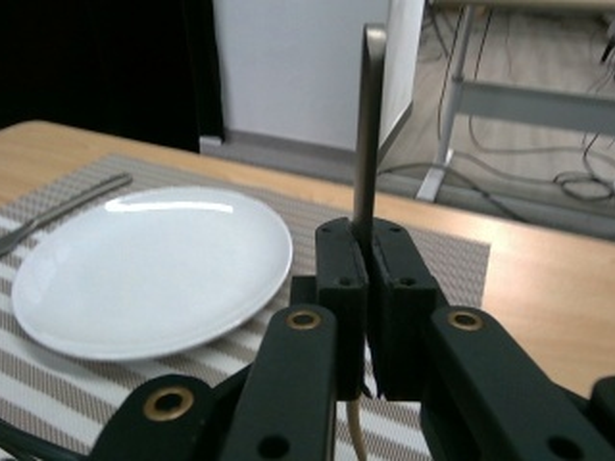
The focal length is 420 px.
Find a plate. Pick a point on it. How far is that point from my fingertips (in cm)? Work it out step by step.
Where the fingertips would meet: at (355, 254), depth ≈ 11.2 cm
Plate: at (154, 273), depth ≈ 32.5 cm
Forward = object depth - fingertip depth = 32.5 - 11.2 = 21.3 cm
Right of the fingertips ≈ -13.9 cm
Down from the fingertips ≈ 2.8 cm
Straight-line distance = sqrt(forward^2 + right^2 + down^2) = sqrt(21.3^2 + (-13.9)^2 + 2.8^2) = 25.6 cm
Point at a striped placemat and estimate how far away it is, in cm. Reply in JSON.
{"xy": [52, 392], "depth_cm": 24.3}
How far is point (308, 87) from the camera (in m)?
1.803
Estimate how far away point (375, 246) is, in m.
0.093
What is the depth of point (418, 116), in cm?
241.8
